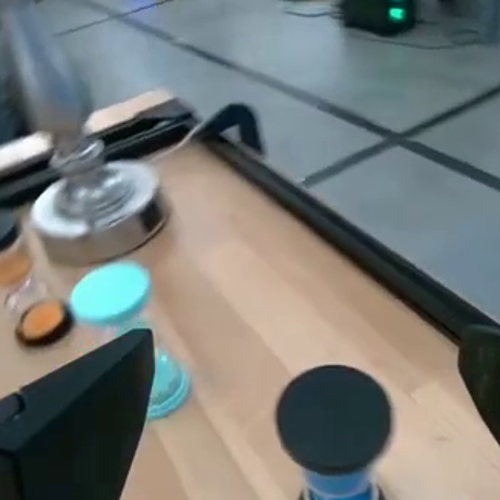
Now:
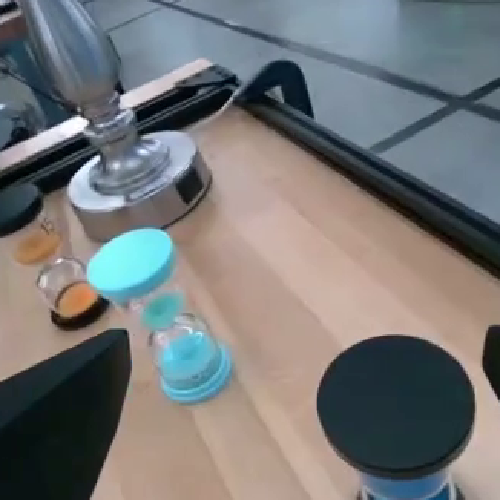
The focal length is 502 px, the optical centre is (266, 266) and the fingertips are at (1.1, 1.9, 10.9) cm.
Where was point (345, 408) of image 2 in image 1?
[301, 421]
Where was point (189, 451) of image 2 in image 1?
[152, 460]
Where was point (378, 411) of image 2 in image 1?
[324, 424]
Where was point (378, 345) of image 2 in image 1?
[324, 373]
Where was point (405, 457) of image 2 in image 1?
[343, 456]
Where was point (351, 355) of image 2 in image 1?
[303, 380]
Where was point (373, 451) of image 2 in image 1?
[320, 451]
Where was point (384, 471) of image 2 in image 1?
[325, 469]
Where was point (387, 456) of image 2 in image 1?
[330, 455]
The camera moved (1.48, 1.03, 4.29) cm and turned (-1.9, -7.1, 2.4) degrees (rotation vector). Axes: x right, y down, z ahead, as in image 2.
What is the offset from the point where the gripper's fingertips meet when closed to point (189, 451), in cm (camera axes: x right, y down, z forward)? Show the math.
Match in image 1: (152, 460)
Lens distortion: small
Corrected for the turn = (152, 460) rotated by (1.9, 7.1, -2.4) degrees = (224, 441)
Shift in x = 224 - 189 = 35 px
Pixels from centre = 224 - 266 = -42 px
Depth = (focal length * move right - pixels from centre * move ahead) / shift = (502 * 1.48 - (-42) * 4.29) / 35 = (742.96 - (-180.18)) / 35 = 923.14 / 35 = 26.4 cm
Right of the camera = (x - centre x) * depth / focal length = (189 - 266) * 26.4 / 502 = -4.0 cm
Down from the camera = (y - centre y) * depth / focal length = (451 - 266) * 26.4 / 502 = 9.7 cm
From the fingertips = (right, down, depth) - fingertips = (-4.0, 9.7, 26.4) - (1.1, 1.9, 10.9) = (-5.1, 7.8, 15.5) cm
Is that point where the fingertips would close? no
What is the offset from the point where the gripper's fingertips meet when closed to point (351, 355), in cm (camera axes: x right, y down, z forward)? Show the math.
Match in image 1: (303, 380)
Lens distortion: small
Corrected for the turn = (303, 380) rotated by (1.9, 7.1, -2.4) degrees = (370, 361)
Shift in x = 370 - 351 = 19 px
Pixels from centre = 370 - 266 = 104 px
Depth = (focal length * move right - pixels from centre * move ahead) / shift = (502 * 1.48 - 104 * 4.29) / 19 = (742.96 - 446.16) / 19 = 296.8 / 19 = 15.6 cm
Right of the camera = (x - centre x) * depth / focal length = (351 - 266) * 15.6 / 502 = 2.6 cm
Down from the camera = (y - centre y) * depth / focal length = (355 - 266) * 15.6 / 502 = 2.8 cm
From the fingertips = (right, down, depth) - fingertips = (2.6, 2.8, 15.6) - (1.1, 1.9, 10.9) = (1.5, 0.9, 4.7) cm
Is that point where the fingertips would close? no
